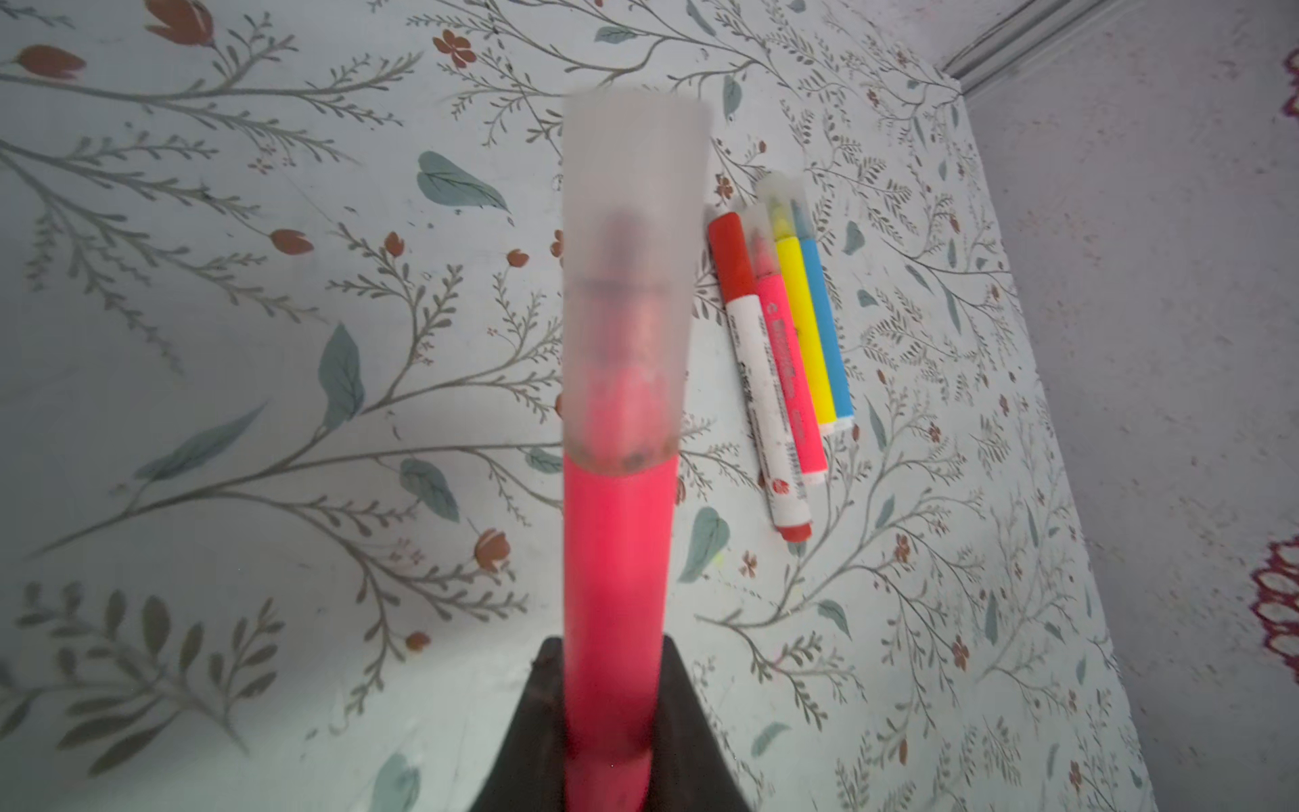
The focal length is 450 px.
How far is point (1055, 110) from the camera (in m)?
0.458
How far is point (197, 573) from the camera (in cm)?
11.0
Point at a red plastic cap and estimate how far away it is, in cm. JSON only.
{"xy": [724, 229], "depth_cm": 22.0}
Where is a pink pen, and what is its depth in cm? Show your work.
Pixel: (773, 297)
Edge pixels: (751, 206), (818, 483)
Size in the image = sqrt((818 - 751)^2 + (483 - 206)^2) = 285 px
Actual size: about 13.7 cm
Depth = focal length * actual size / size in the image = 450 * 13.7 / 285 = 21.6 cm
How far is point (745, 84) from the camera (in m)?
0.271
